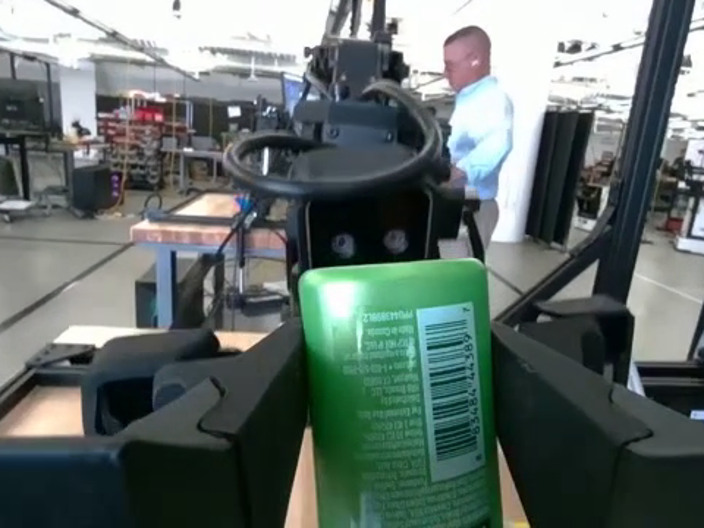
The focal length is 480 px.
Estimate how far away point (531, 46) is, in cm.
463.2
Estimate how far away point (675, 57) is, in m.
0.548
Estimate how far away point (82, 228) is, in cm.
495.4
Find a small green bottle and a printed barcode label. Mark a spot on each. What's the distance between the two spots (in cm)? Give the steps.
Small green bottle: at (395, 316), depth ≈ 9.0 cm
Printed barcode label: at (446, 321), depth ≈ 9.1 cm
Difference across the image ≈ 1.0 cm
Depth difference = 9.1 − 9.0 = 0.1 cm
Straight-line distance = √(difference across the image² + depth difference²) = √(1.0² + 0.1²) = 1.0 cm
